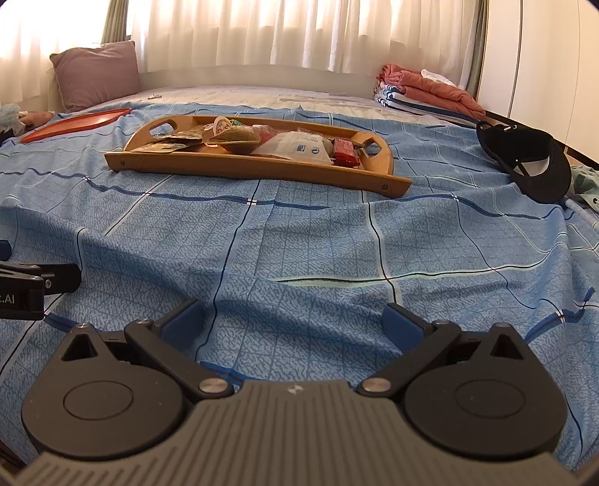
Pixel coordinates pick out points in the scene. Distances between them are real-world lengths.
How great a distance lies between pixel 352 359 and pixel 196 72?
1.857m

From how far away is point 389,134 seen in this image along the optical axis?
633 mm

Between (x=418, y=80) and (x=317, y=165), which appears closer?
(x=317, y=165)

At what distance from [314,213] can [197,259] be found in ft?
0.356

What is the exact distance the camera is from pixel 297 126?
501mm

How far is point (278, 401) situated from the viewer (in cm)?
5.2

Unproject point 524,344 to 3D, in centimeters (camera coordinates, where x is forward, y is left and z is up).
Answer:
(6.2, -7.3, -3.4)

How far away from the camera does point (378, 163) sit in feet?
1.100

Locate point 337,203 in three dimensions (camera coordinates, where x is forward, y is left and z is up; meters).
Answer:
(0.273, -0.040, 0.035)

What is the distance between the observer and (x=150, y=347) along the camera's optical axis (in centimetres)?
7.0

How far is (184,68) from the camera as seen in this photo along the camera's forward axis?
1.438 meters

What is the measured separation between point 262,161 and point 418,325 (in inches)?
9.47

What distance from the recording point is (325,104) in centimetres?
101.8

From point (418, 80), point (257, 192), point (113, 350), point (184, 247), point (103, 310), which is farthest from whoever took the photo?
point (418, 80)

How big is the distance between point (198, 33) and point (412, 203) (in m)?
1.770

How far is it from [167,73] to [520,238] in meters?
1.952

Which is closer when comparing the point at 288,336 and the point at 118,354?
the point at 118,354

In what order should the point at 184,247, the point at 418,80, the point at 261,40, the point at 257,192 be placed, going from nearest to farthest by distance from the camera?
the point at 184,247
the point at 257,192
the point at 418,80
the point at 261,40

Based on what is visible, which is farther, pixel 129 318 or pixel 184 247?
pixel 184 247

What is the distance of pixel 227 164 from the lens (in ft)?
0.963

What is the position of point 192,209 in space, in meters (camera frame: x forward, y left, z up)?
(0.234, 0.092, 0.026)

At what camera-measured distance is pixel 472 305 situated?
0.521ft

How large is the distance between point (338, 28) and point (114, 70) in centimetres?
132.4
